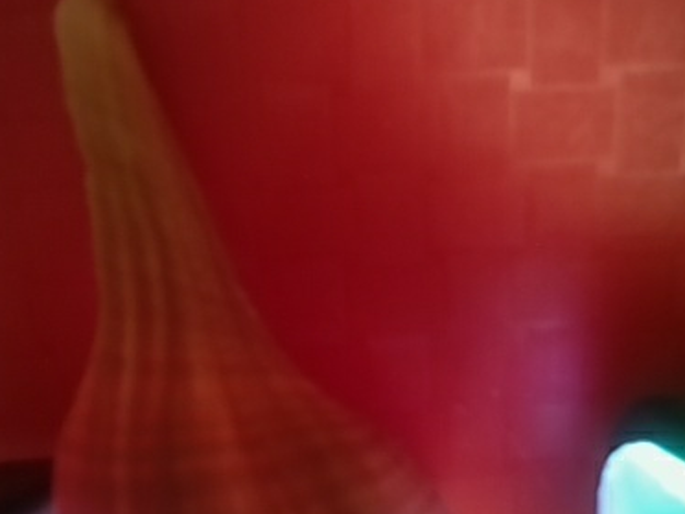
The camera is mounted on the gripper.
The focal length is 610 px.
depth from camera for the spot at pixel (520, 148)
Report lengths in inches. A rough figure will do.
2 inches

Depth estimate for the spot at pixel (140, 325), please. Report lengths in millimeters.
55 millimeters

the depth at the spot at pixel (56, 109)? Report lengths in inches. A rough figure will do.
2 inches

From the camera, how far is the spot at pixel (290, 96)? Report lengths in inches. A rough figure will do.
2 inches

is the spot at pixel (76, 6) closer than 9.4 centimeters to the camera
Yes

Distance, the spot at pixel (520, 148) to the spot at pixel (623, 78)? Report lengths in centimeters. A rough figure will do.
1 centimeter

